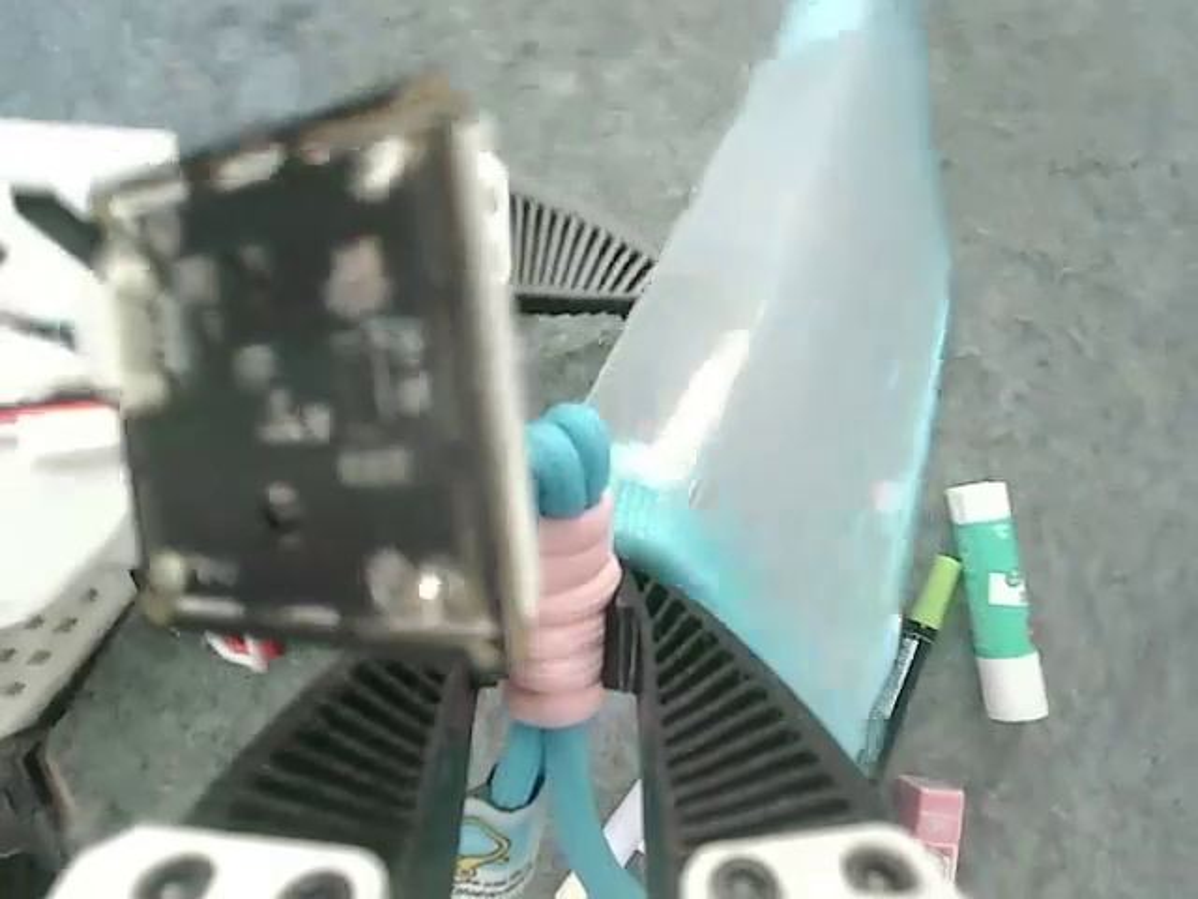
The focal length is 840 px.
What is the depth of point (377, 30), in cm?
28.5
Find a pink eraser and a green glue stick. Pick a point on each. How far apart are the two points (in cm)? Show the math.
Pink eraser: pixel (929, 806), depth ≈ 28.1 cm
Green glue stick: pixel (979, 506), depth ≈ 29.3 cm
Offset across the image ≈ 10.1 cm
Depth offset = 29.3 - 28.1 = 1.2 cm
Straight-line distance = sqrt(offset across the image^2 + depth offset^2) = sqrt(10.1^2 + 1.2^2) = 10.2 cm
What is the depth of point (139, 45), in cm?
27.1
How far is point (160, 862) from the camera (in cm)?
7.1
